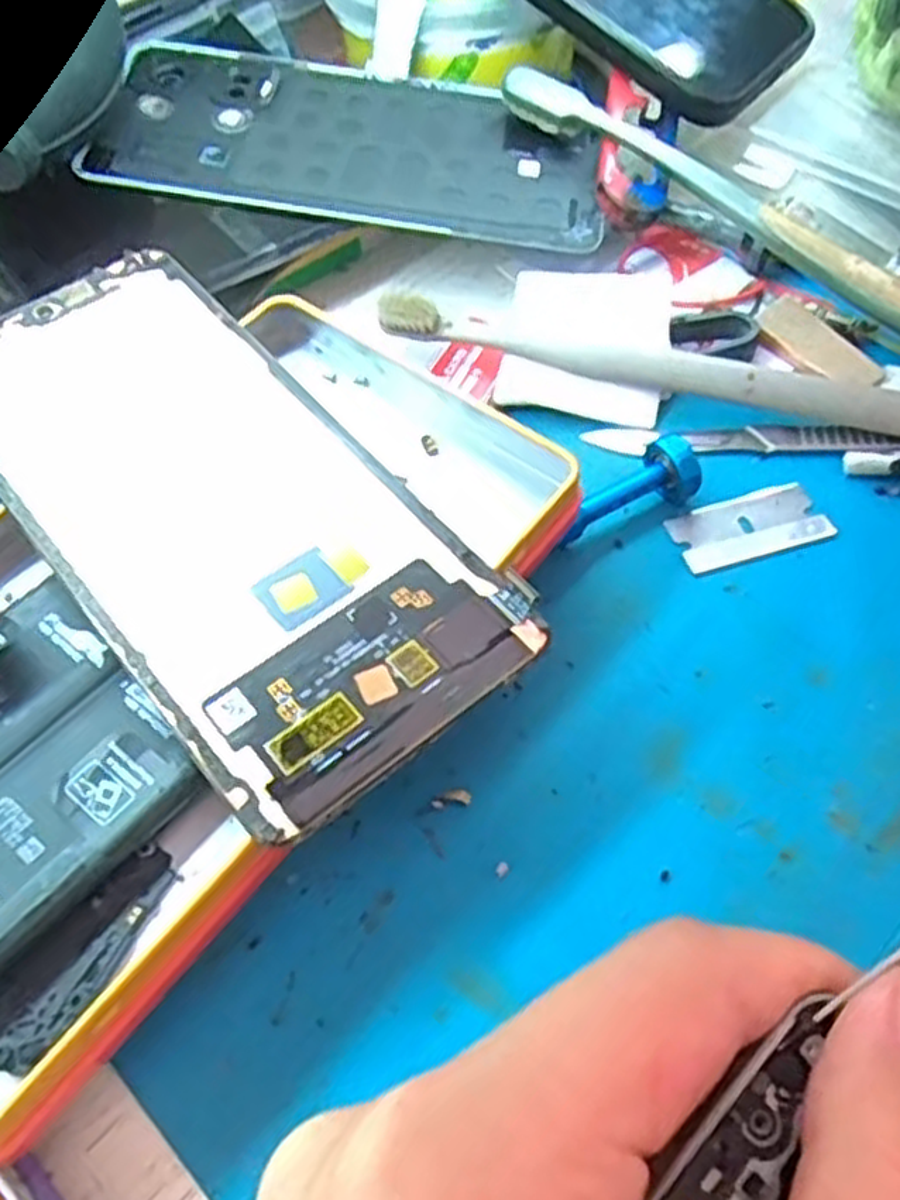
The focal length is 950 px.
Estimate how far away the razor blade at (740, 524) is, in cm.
24.2
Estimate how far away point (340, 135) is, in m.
0.29
